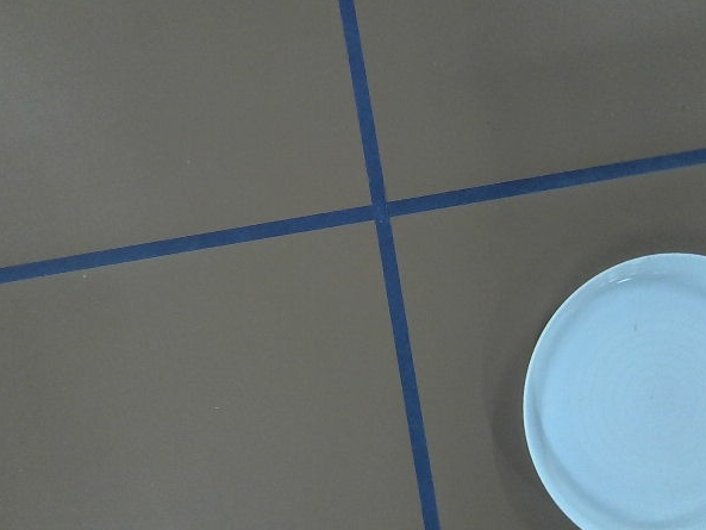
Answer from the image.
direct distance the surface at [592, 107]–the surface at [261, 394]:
0.292 m
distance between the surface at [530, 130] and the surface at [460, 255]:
0.096 m
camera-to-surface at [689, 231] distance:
0.360 m
